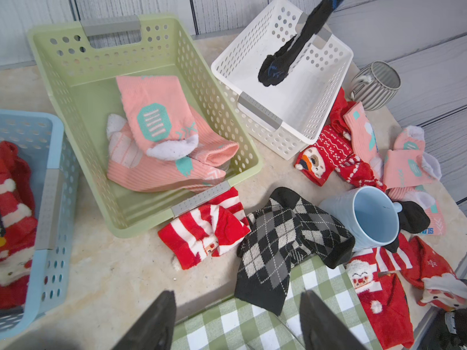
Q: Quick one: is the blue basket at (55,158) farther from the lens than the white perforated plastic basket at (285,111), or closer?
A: closer
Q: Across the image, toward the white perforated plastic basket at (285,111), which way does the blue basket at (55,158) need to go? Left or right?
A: right
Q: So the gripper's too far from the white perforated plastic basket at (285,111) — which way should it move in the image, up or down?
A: up
